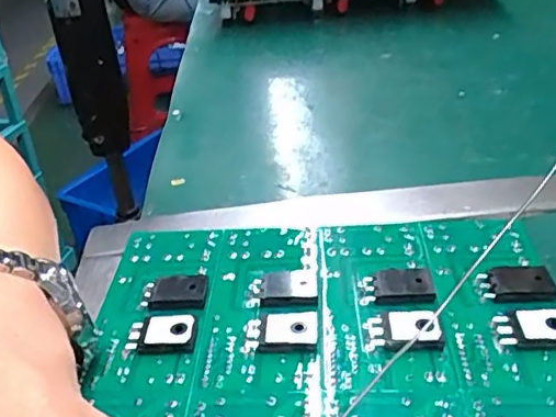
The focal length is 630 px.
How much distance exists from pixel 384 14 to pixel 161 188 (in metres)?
0.379

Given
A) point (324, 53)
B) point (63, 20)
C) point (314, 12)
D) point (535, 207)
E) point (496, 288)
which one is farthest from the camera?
point (63, 20)

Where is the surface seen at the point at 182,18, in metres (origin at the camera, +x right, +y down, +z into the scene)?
(-0.318, -0.634, 2.077)

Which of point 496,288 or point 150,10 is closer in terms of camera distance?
point 496,288

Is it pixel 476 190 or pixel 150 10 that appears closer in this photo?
pixel 476 190

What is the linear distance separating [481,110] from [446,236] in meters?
0.197

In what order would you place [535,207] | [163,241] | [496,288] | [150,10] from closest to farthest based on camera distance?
[496,288] < [163,241] < [535,207] < [150,10]

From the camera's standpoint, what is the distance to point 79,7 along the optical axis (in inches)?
30.26

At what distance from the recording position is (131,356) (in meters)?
0.232

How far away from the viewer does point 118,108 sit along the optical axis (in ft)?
2.883

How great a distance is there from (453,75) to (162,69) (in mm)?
2480

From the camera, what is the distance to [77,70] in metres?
0.823

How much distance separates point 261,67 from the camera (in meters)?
0.588

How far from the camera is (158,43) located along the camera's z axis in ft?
7.480

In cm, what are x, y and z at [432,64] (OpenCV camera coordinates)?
(12.8, -11.9, 52.3)

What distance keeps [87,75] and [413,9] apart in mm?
432

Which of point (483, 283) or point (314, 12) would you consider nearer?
point (483, 283)

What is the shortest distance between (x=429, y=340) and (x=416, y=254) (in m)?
0.055

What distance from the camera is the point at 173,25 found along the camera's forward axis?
7.175ft

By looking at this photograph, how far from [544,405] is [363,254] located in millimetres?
95

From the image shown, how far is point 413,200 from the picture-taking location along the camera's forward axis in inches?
14.16

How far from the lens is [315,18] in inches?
26.80

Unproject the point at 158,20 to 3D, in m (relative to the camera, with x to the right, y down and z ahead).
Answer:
(-0.415, -0.652, 2.159)
